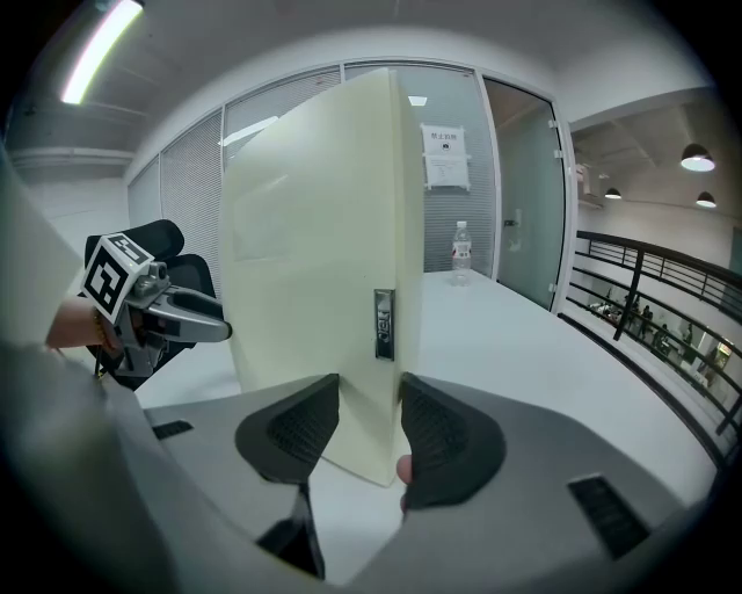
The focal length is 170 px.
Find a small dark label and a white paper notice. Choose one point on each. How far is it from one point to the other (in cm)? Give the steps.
Small dark label: at (385, 325), depth ≈ 10.1 cm
White paper notice: at (446, 157), depth ≈ 100.7 cm
Offset across the image ≈ 110.7 cm
Depth offset = 100.7 - 10.1 = 90.6 cm
Distance = √(offset across the image² + depth offset²) = √(110.7² + 90.6²) = 143.0 cm
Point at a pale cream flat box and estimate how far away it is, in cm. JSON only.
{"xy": [313, 268], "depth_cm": 11.2}
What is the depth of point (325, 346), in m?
0.117
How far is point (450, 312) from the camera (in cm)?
43.1
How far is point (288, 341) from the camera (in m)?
0.130
